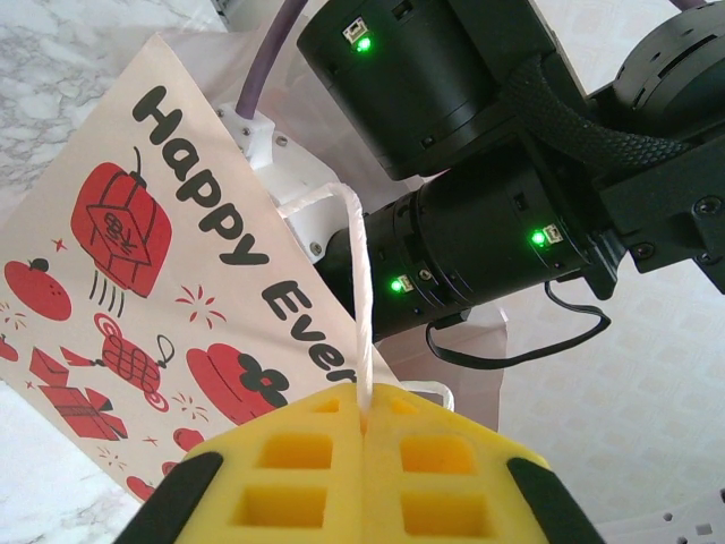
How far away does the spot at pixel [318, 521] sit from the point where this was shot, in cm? 5.7 centimeters
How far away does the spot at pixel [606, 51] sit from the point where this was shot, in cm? 48.4 centimeters
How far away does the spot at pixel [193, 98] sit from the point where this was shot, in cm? 13.4 centimeters
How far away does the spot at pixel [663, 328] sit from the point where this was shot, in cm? 54.3 centimeters
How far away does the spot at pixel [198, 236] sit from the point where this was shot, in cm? 15.9 centimeters
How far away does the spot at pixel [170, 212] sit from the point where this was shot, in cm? 15.8 centimeters
